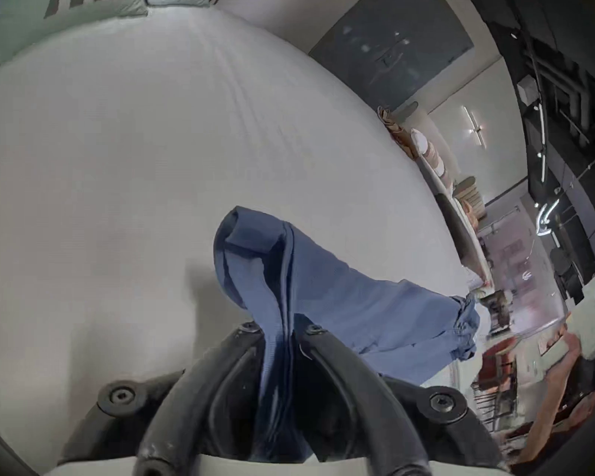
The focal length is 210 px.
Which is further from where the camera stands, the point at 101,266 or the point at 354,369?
the point at 101,266

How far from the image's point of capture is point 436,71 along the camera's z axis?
6.166ft

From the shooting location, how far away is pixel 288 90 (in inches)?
14.46

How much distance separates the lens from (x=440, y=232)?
27.16 inches

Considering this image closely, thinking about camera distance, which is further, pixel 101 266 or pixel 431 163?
pixel 431 163

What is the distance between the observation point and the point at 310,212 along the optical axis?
0.22 metres

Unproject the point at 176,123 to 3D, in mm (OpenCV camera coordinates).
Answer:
(-116, -110, 162)

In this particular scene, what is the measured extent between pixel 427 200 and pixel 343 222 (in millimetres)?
727

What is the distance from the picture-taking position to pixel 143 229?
114 millimetres

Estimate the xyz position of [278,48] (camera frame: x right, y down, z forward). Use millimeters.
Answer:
(-61, -694, 568)

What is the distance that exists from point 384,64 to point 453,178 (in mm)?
2488

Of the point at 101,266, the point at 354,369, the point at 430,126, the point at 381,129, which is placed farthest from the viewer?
the point at 430,126

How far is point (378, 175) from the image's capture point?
0.44m

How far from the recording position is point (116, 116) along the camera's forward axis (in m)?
0.12

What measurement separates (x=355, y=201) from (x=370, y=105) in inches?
119.09

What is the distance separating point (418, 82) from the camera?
2.09 m

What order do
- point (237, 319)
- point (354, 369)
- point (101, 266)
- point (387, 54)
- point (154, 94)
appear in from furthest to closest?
point (387, 54) → point (154, 94) → point (237, 319) → point (101, 266) → point (354, 369)

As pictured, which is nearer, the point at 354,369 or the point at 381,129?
the point at 354,369

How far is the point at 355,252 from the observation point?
244mm

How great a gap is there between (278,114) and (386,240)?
0.847 feet

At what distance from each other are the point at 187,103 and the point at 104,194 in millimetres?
144

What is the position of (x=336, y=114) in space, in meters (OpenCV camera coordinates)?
(0.105, -0.321, 0.486)

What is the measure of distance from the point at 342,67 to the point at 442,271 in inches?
107.55
